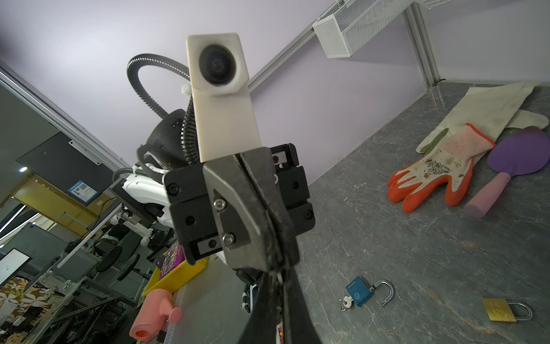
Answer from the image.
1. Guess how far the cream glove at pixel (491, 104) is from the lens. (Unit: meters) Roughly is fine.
Approximately 0.46 meters.
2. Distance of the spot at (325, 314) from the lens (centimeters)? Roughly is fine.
Approximately 39 centimeters.
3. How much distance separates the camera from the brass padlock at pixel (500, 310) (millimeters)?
About 251 millimeters.
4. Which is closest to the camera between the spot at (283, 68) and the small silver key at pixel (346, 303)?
That's the small silver key at pixel (346, 303).
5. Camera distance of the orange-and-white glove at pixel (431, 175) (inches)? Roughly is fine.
I'd estimate 17 inches.
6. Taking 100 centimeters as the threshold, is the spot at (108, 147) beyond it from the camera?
nope
